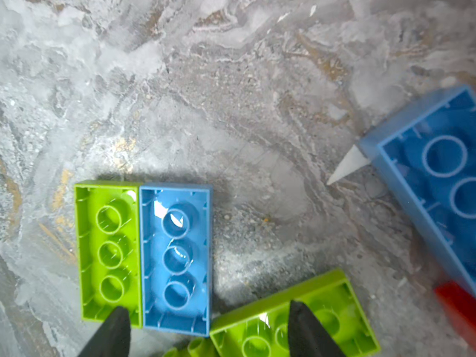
If the gripper moved left, as seen from its wrist camera, would that carry it toward the lime brick located at (108, 253)?
[1] no
[2] yes
Answer: [2]
Suppose the picture were reflected as in a mirror. Where would the gripper sit relative to the lime brick located at (108, 253), left or right?
[1] left
[2] right
Answer: [1]
